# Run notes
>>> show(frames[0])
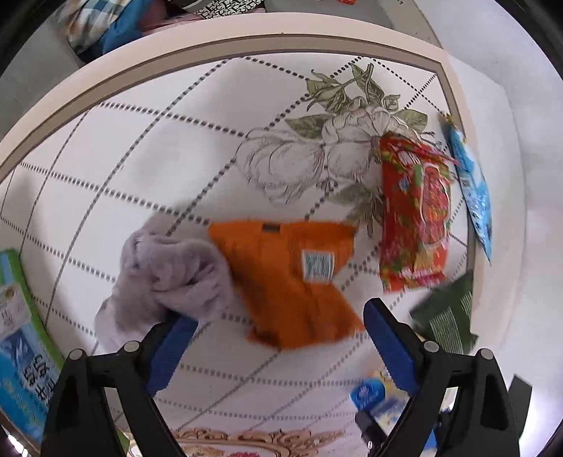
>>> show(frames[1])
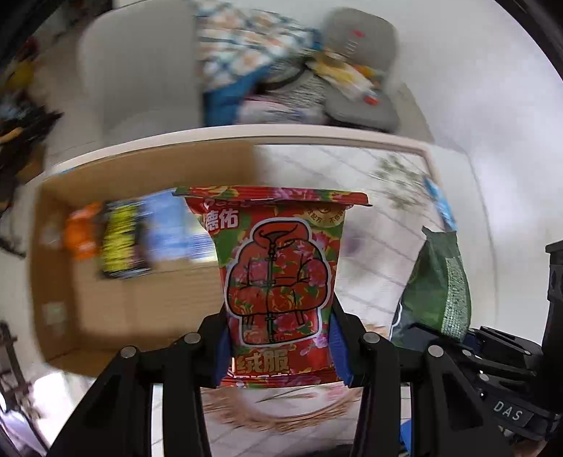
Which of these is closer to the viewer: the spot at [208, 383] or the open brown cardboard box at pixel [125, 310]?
the spot at [208, 383]

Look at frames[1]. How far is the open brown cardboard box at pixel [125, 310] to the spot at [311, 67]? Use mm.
roughly 1056 mm

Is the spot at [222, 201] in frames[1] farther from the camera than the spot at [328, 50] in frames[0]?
no

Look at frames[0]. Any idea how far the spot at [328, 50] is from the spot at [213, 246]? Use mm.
roughly 161 mm

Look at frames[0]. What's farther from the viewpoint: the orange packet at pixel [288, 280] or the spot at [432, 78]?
the spot at [432, 78]

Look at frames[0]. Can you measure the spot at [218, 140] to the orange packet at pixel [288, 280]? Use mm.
roughly 89 mm

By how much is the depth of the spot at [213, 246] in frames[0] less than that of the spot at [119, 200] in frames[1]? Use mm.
174 mm

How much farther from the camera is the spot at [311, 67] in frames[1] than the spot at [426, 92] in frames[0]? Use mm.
642 mm

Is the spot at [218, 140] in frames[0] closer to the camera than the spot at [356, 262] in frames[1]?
yes

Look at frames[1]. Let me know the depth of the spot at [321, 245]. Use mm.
roughly 94 mm

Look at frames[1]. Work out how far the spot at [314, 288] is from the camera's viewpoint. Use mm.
roughly 95 mm

